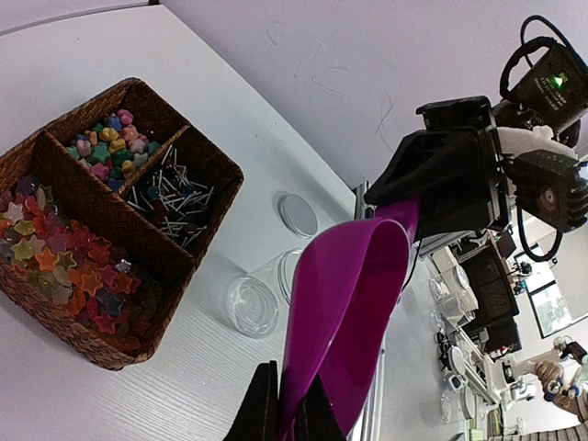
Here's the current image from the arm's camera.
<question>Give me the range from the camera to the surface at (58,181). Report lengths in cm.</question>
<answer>24.3 centimeters</answer>
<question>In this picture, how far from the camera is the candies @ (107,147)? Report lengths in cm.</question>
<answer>31.9 centimeters</answer>
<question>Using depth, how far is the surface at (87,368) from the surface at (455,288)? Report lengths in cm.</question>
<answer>91.5 centimeters</answer>
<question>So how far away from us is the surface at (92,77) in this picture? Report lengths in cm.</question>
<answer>36.8 centimeters</answer>
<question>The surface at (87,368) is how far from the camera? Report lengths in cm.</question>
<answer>21.5 centimeters</answer>
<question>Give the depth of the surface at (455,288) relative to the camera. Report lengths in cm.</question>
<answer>82.1 centimeters</answer>
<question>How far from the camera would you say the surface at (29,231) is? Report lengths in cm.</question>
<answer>21.7 centimeters</answer>
